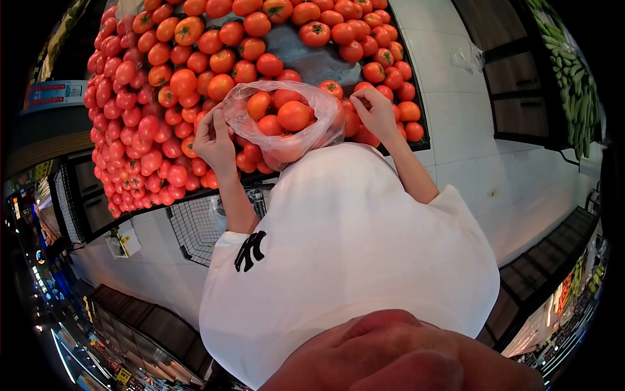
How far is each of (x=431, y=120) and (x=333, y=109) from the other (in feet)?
4.751

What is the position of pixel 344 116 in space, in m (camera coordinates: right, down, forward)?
(0.080, -0.176, 0.432)

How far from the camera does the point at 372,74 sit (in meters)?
0.428

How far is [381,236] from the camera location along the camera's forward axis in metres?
0.220

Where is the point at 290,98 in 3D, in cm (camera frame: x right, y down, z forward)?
(-4.2, -20.5, 39.8)

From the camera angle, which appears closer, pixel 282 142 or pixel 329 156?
pixel 282 142

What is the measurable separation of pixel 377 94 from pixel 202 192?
0.630 m

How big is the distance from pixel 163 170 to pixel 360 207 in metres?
0.626

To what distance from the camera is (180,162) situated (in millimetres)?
542

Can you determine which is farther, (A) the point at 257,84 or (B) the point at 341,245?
(A) the point at 257,84

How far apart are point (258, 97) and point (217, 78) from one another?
4.35 inches

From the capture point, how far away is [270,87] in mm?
383

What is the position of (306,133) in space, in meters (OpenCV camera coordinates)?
(-0.006, -0.109, 0.356)

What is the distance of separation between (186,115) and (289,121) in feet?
1.057

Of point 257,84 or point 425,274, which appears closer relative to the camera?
point 425,274

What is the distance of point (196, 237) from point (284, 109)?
3.810ft

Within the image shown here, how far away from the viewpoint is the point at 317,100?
0.356 metres

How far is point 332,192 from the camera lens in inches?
11.84

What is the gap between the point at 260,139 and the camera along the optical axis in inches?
13.74

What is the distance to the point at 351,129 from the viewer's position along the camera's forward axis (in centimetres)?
45.3

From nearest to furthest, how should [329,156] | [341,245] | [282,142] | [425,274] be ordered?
[425,274] < [341,245] < [282,142] < [329,156]

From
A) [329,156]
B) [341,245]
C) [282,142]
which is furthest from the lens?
[329,156]

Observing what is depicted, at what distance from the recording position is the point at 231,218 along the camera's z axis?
0.384 meters
